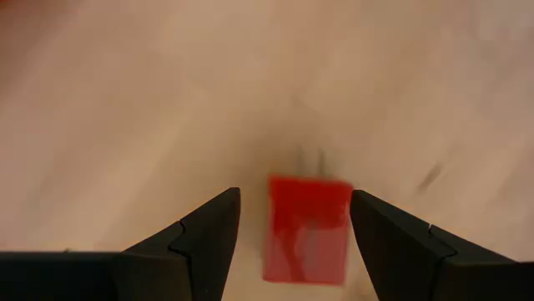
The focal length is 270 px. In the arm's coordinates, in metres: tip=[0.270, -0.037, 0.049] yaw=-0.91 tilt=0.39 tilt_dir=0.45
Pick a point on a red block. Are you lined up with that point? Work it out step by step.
Red block: pixel (308, 227)
Going straight down, the gripper lands at: (284, 191)
Gap right in the picture ≈ 0.012 m
Gap up in the picture ≈ -0.018 m
Picture right, in the arm's axes = (cos(yaw), sin(yaw)) = (cos(-0.91), sin(-0.91)) = (0.614, -0.790)
Picture up, in the arm's axes = (-sin(yaw), cos(yaw)) = (0.790, 0.614)
Move = gap right × picture right + gap up × picture up = 0.012 × (0.614, -0.790) + (-0.018) × (0.790, 0.614) = (-0.007, -0.021) m
Target = tip + move = (0.270, -0.037) + (-0.007, -0.021) = (0.263, -0.058) m
Distance to move = √((-0.007)² + (-0.021)²) = 0.022 m
Lined up (within 0.02 m)? 0.022 ≥ 0.02, so no
